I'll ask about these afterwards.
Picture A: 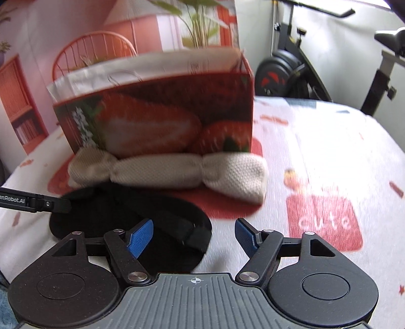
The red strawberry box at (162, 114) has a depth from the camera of 216 millimeters.
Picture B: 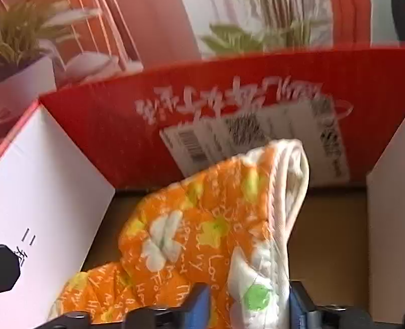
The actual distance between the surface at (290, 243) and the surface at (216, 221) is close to 100 millimeters.
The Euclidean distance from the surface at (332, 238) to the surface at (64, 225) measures 209 millimeters.
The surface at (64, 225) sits 292 millimeters from the camera.
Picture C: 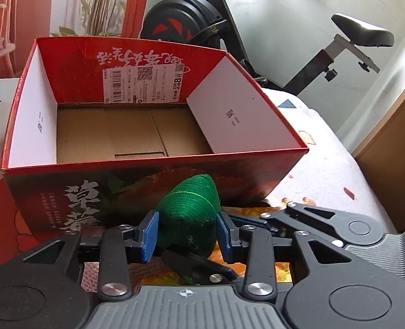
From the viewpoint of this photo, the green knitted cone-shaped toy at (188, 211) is 144 millimeters away.
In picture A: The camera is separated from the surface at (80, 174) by 247 millimeters.
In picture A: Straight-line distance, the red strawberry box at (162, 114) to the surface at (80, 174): 153 millimeters.
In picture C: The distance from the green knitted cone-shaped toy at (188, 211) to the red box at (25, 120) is 176 millimeters.
